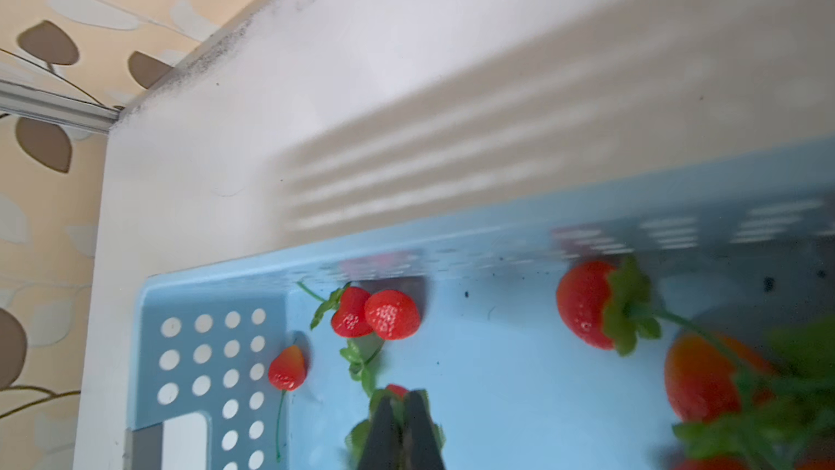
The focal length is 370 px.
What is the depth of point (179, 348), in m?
0.183
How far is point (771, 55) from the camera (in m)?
0.109
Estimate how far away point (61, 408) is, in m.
0.522
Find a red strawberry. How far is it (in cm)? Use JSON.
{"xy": [391, 310], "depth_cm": 16.5}
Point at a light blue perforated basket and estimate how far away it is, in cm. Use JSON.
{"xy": [555, 417], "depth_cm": 13.0}
